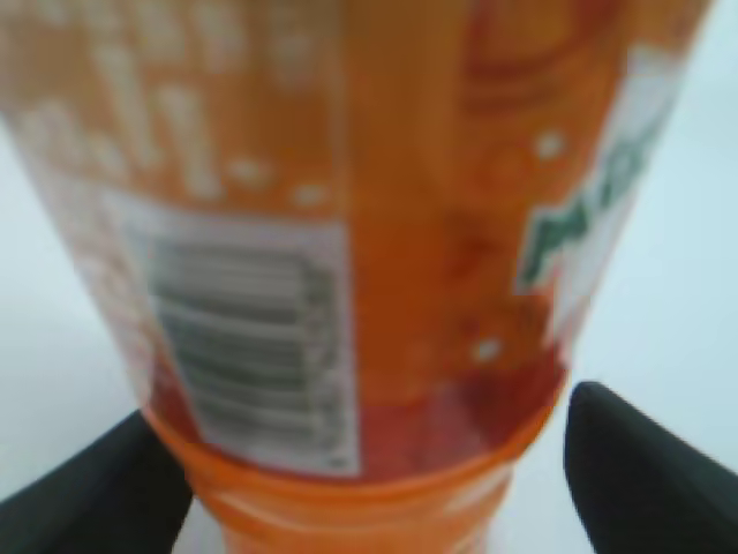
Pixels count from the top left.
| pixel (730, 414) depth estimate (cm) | 19.1 |
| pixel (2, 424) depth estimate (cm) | 18.7 |
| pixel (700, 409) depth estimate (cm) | 19.3 |
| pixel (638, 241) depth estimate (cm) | 25.2 |
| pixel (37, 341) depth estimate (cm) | 21.2 |
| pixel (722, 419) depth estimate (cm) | 19.0 |
